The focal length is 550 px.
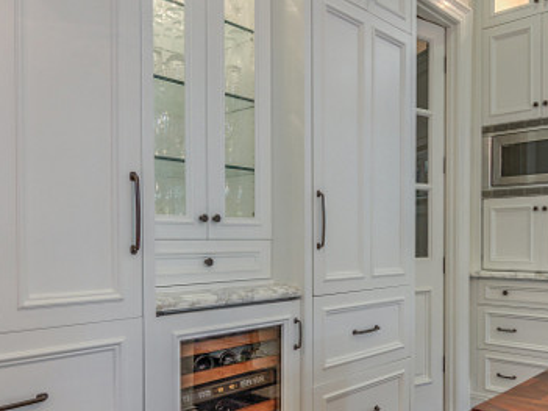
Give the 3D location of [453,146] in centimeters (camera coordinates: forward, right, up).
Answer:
(329, 111, 36)

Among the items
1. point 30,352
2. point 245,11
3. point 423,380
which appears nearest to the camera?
point 30,352

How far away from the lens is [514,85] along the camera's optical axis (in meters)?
3.26

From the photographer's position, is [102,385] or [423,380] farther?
[423,380]

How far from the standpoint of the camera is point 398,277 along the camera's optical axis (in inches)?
97.2

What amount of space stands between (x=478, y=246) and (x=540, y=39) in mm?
1286

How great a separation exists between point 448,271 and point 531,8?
1.65 m

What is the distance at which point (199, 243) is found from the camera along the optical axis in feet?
6.40

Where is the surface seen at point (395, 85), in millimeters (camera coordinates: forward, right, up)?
(2505, 565, 548)

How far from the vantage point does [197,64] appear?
198cm

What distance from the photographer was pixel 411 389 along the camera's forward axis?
2509 mm

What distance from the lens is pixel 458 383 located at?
3.21 m

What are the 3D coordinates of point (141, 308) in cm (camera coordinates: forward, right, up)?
(162, -37, -30)

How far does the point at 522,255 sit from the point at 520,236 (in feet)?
0.38

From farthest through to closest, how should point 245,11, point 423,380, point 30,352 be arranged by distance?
point 423,380 → point 245,11 → point 30,352

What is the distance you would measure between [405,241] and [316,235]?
63cm

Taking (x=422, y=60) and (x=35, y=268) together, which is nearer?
(x=35, y=268)

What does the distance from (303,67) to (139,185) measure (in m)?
0.81

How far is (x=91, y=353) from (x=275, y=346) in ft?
2.29

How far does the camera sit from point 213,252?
1985 millimetres

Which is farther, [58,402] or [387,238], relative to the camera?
[387,238]

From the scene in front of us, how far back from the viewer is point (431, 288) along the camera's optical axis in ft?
10.5

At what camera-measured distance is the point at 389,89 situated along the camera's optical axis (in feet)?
8.11
